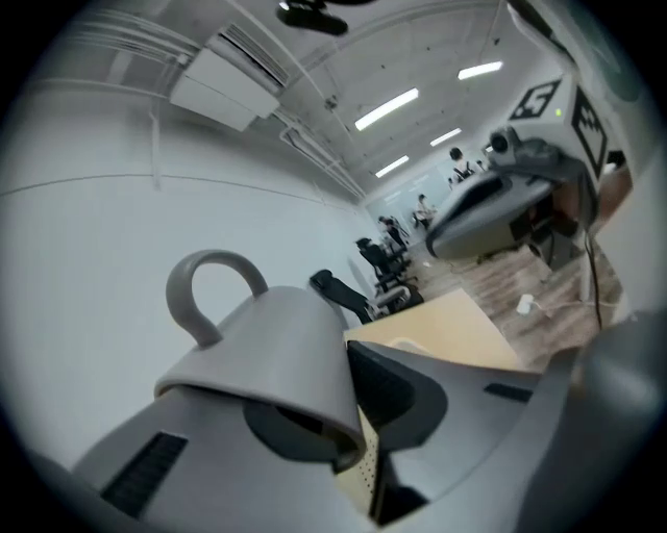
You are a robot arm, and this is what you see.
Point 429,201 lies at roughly 4.9 metres from the camera.
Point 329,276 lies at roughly 1.6 metres from the camera.
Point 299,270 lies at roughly 1.5 metres from the camera.
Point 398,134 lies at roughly 4.0 metres from the camera.
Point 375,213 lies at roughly 5.6 metres from the camera.
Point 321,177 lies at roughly 3.7 metres from the camera.
